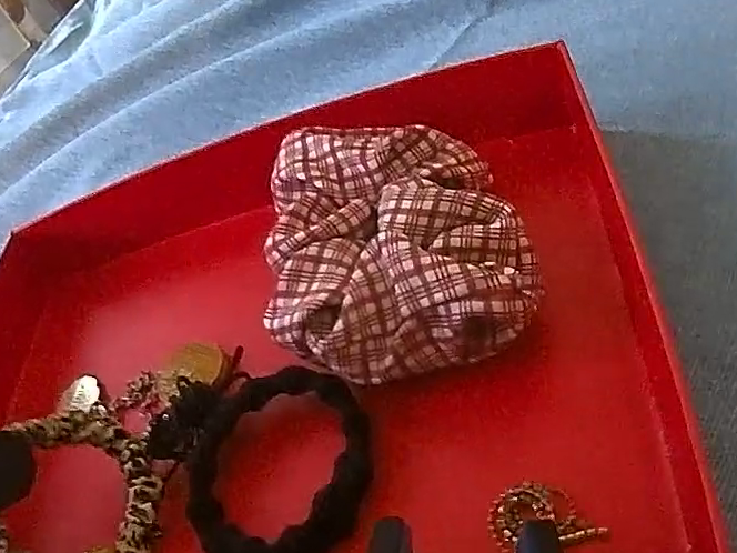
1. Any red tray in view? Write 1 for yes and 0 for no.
1
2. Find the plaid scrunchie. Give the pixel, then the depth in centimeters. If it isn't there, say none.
(403, 250), 16.1 centimetres
